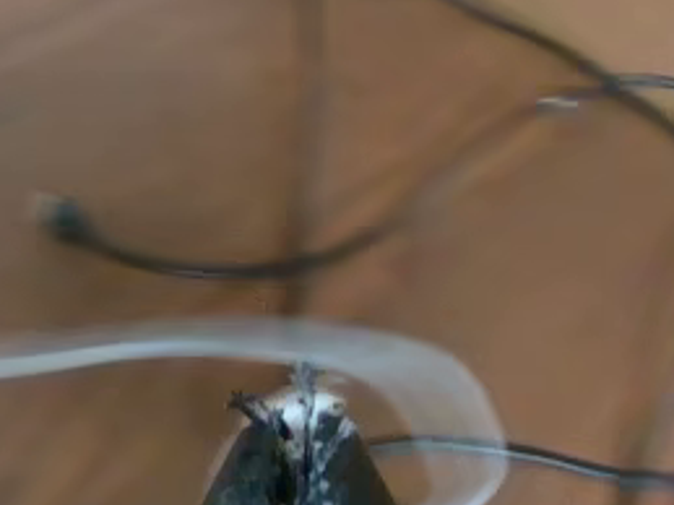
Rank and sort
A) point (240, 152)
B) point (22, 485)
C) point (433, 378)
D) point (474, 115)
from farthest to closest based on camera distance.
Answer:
point (474, 115)
point (240, 152)
point (433, 378)
point (22, 485)

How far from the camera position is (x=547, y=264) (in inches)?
15.84

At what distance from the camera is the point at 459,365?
0.37m

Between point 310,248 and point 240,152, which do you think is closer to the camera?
point 310,248

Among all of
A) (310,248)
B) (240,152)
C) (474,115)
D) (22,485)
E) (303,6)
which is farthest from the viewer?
(303,6)

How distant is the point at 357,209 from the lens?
408 millimetres

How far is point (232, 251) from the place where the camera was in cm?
39.0

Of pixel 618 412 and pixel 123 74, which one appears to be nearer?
pixel 618 412

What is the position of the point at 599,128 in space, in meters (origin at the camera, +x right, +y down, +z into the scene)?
(0.138, -0.066, 0.451)

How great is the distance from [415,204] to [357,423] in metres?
0.12

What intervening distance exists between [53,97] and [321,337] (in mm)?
192

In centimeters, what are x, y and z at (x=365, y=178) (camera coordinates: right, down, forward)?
(1.4, -3.7, 41.9)

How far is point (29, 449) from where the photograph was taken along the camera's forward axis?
0.33m

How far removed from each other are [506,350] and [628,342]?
55mm

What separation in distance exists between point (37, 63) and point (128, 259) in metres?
0.14

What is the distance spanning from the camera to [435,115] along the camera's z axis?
0.45 m

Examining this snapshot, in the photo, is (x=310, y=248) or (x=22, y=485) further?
(x=310, y=248)

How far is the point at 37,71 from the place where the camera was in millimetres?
437

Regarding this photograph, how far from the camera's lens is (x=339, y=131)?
1.422 feet

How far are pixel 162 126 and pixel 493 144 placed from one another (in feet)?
0.56

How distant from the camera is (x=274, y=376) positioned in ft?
1.18

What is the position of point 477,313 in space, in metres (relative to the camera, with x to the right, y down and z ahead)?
(0.062, 0.027, 0.385)

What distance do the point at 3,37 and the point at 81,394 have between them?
0.716ft
